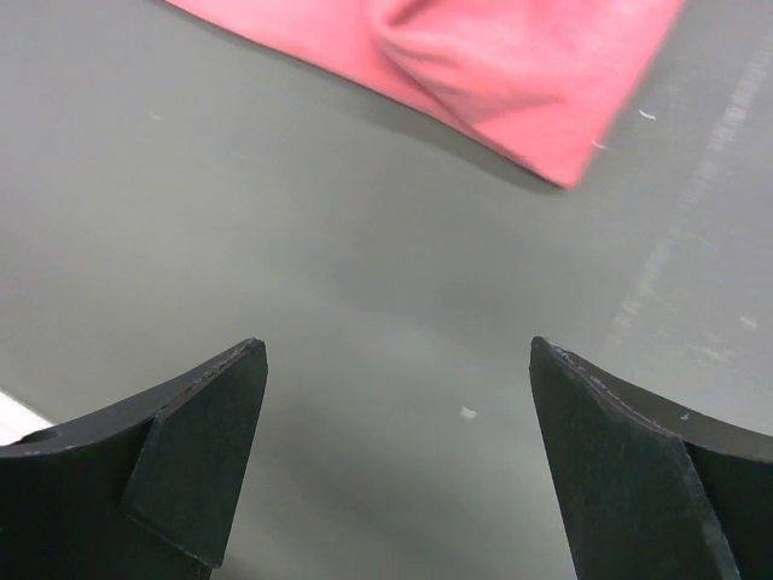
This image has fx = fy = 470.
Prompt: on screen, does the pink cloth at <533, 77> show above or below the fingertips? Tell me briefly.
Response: In the photo, the pink cloth at <533, 77> is above the fingertips.

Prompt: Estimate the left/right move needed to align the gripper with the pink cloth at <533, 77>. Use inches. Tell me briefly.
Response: Around 2.0 in right.

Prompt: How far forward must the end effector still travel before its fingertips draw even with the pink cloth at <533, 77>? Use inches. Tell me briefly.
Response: About 3.6 in, forward only.

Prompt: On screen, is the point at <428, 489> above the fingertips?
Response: No.

